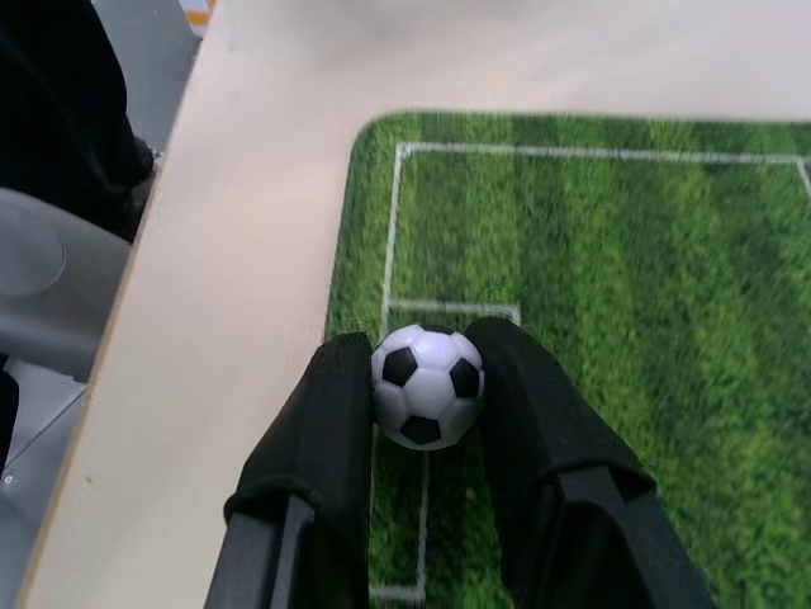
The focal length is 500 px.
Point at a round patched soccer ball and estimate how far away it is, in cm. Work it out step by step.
Position in the image: (427, 385)
Opposite edges: (428, 330), (428, 449)
Span in the image = 449 - 330 = 119 px
Physical span ~ 2.0 cm
Distance = focal length * physical span / span in the image = 500 * 2.0 / 119 = 8.4 cm
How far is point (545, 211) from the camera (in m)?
0.12
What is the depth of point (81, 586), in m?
0.09
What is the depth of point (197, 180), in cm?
13.2
